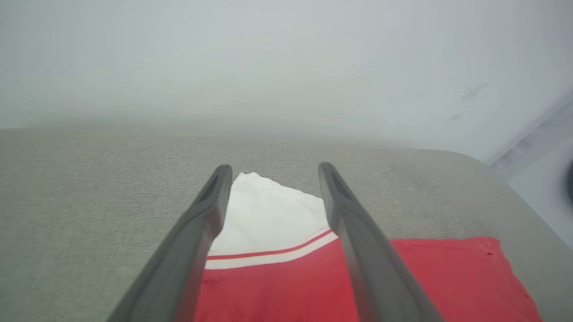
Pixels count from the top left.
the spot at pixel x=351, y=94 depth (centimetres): 57.9
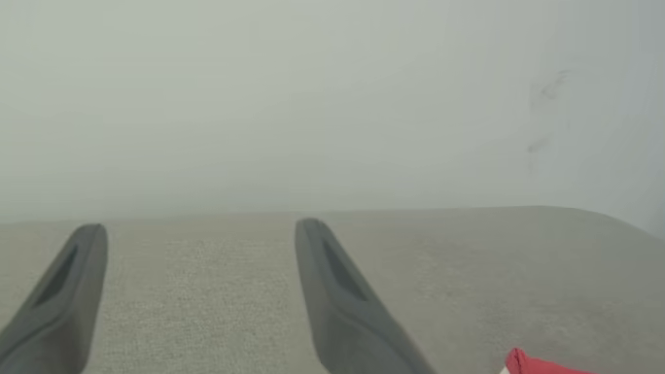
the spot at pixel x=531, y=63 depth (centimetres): 81.8
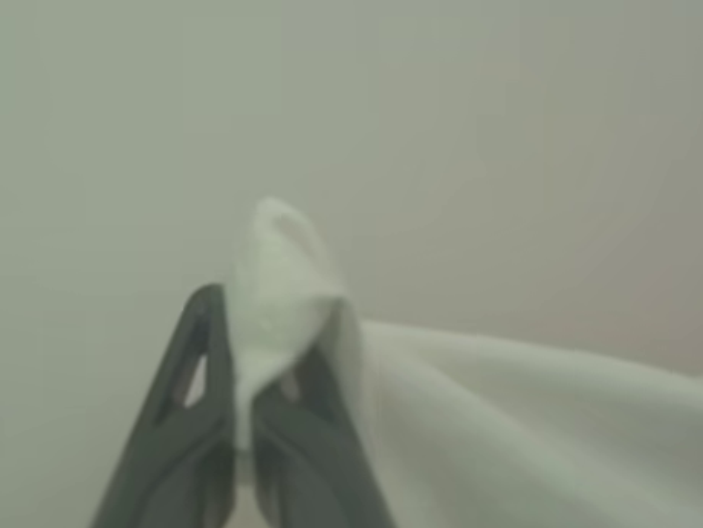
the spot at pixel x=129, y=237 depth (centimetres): 30.5
